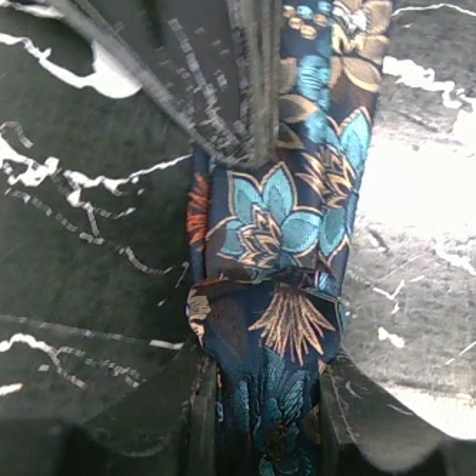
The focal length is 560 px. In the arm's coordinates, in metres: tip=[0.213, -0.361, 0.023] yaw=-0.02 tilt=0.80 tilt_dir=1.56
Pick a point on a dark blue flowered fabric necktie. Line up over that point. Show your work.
Dark blue flowered fabric necktie: pixel (272, 226)
Where the gripper would land: (275, 339)
Error right in the image: about -0.001 m
Error up in the image: about 0.029 m
Image right, in the arm's axes = (cos(yaw), sin(yaw)) = (cos(-0.02), sin(-0.02)) = (1.000, -0.020)
Image up, in the arm's axes = (-sin(yaw), cos(yaw)) = (0.020, 1.000)
Move = error right * image right + error up * image up = -0.001 * (1.000, -0.020) + 0.029 * (0.020, 1.000) = (0.000, 0.029) m
Target = tip + move = (0.213, -0.361) + (0.000, 0.029) = (0.213, -0.332) m
Distance to move = sqrt(0.000^2 + 0.029^2) = 0.029 m
Lined up to begin with (within 0.02 m)? 0.029 >= 0.02, so no
